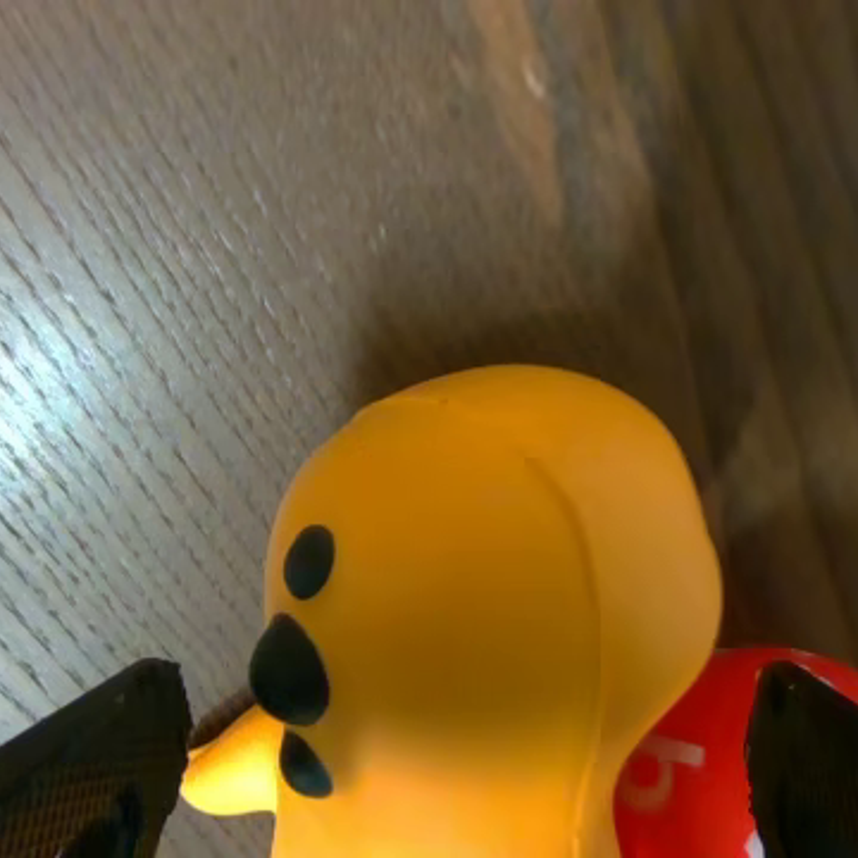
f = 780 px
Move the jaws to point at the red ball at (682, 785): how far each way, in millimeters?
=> That's 38 millimeters to the right and 33 millimeters down.
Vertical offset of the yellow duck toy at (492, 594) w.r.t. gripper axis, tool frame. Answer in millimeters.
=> Target offset 16 millimeters up.
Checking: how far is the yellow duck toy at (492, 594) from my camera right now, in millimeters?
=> It's 89 millimeters away.
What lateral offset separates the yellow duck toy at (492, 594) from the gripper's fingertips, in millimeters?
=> That's 5 millimeters to the right.
